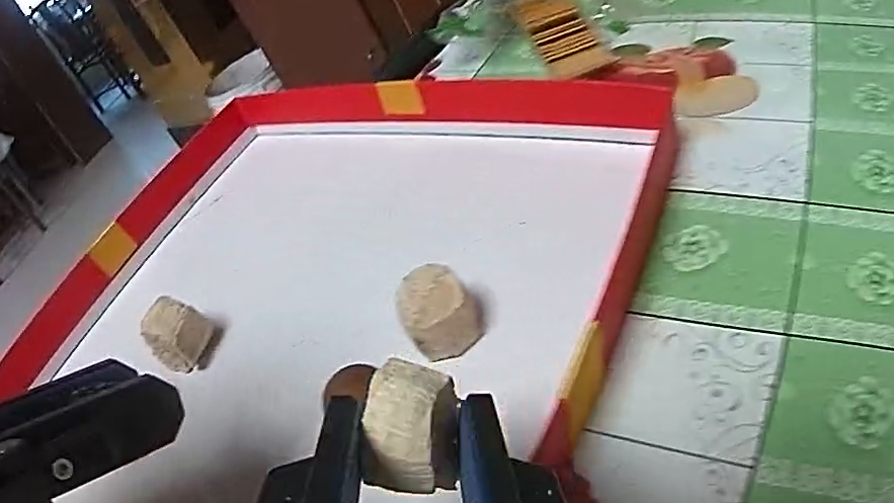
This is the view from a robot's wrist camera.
Does the pale fruit chunk at pixel x=437, y=310 measure wider than 4 cm across? (yes/no) Answer: no
How far is the red-rimmed white tray at pixel x=286, y=224 from where the picture was taken (centimeters)? Roughly is fine. Answer: 30 cm from the camera.
Depth reading at the pale fruit chunk at pixel x=437, y=310 (centimeters)? Roughly is fine. Answer: Roughly 19 cm from the viewpoint.
Work out how far the red-rimmed white tray at pixel x=286, y=224 is from the beige chunk at pixel x=409, y=420. Give it in centimeters. Roughly is fine. Answer: About 20 cm, straight-line.
